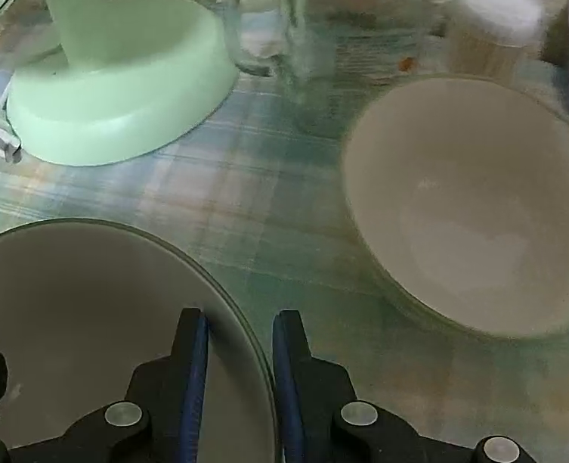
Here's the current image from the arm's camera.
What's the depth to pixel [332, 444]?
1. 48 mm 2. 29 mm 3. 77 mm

3

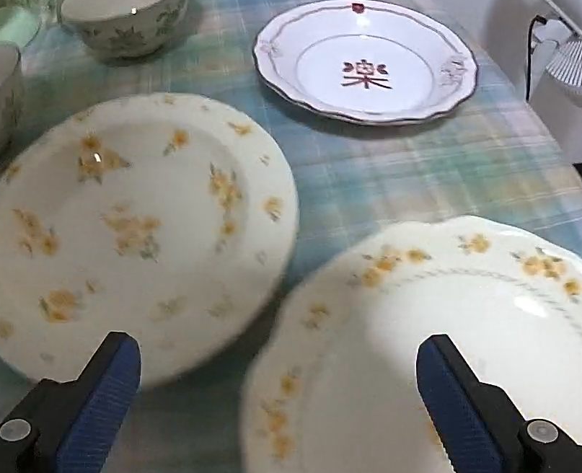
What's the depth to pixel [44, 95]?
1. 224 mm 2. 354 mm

2

